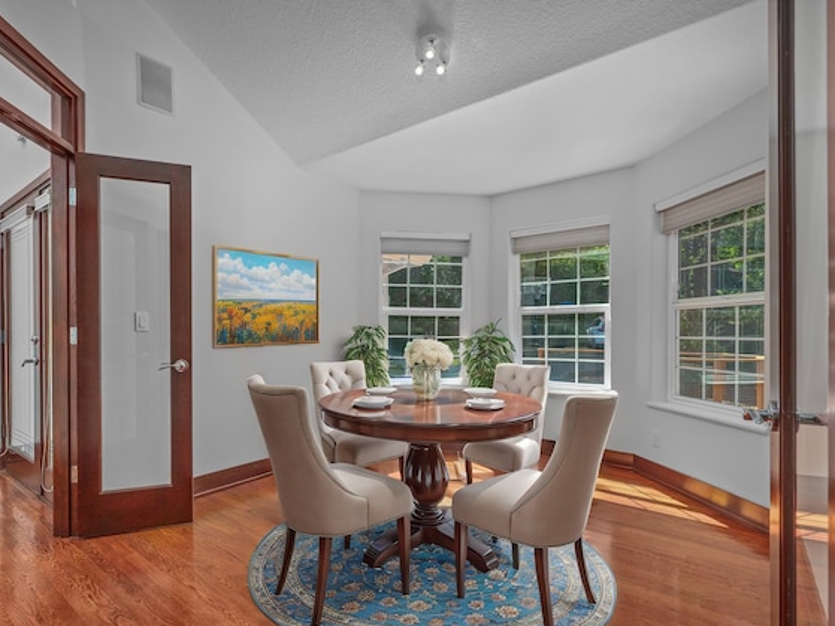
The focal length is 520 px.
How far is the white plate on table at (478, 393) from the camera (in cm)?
307.3
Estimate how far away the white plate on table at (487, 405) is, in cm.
255.5
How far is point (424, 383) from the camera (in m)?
2.86
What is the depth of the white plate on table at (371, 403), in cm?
254.3
